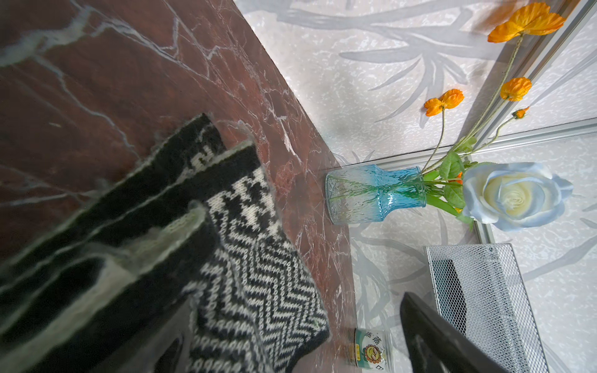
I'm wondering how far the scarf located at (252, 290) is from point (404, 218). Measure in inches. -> 26.3 in
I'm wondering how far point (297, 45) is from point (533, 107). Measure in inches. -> 23.5 in
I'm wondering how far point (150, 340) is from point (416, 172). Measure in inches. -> 18.7 in
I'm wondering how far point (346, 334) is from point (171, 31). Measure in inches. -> 22.5 in
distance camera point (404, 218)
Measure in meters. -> 0.699 m
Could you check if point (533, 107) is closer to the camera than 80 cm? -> Yes
